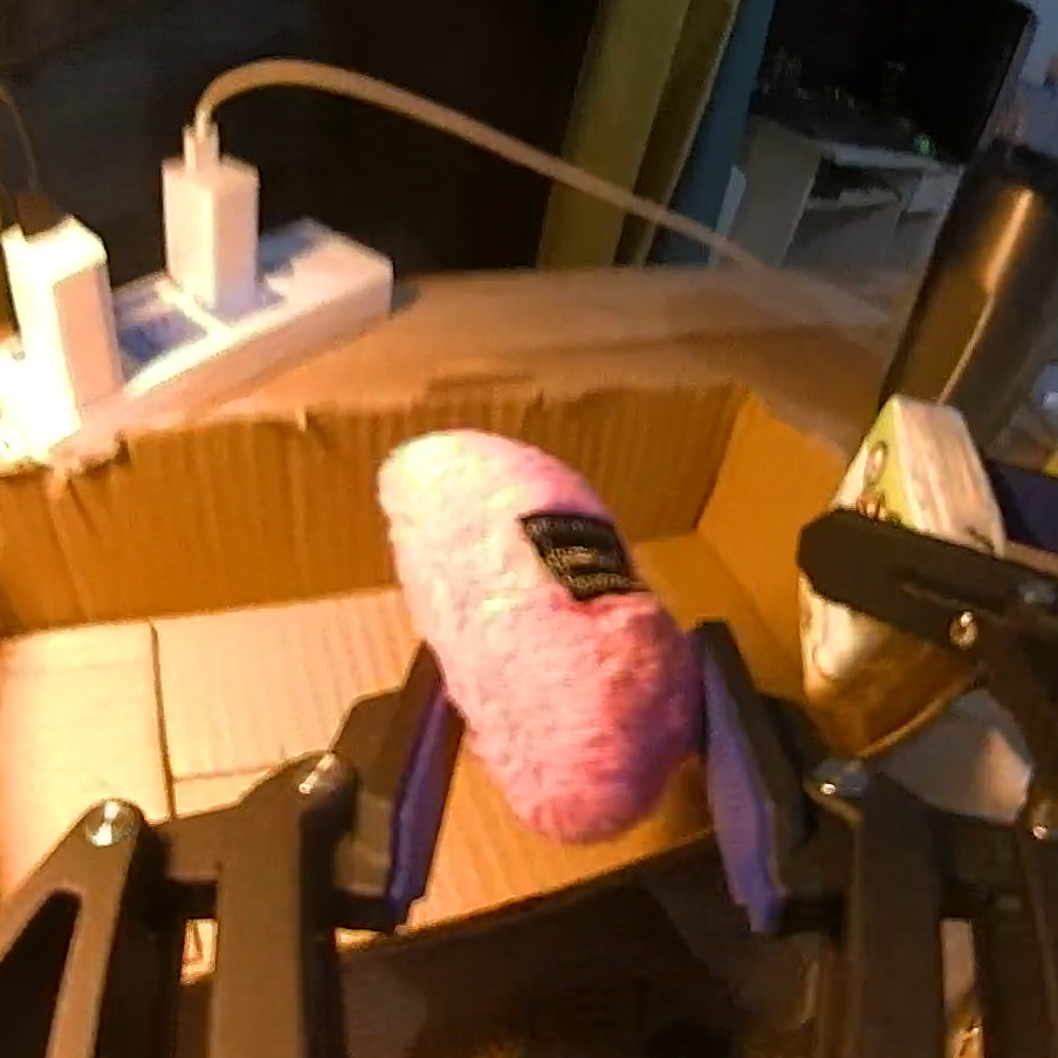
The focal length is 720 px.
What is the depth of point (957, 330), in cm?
31.3
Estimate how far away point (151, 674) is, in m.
0.175
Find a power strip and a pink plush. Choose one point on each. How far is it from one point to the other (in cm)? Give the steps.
Power strip: at (325, 284), depth ≈ 31.0 cm
Pink plush: at (572, 680), depth ≈ 9.1 cm
Offset in the image plane ≈ 15.8 cm
Depth offset = 31.0 - 9.1 = 21.9 cm
Straight-line distance = √(offset in the image plane² + depth offset²) = √(15.8² + 21.9²) = 27.0 cm
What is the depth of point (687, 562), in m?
0.259
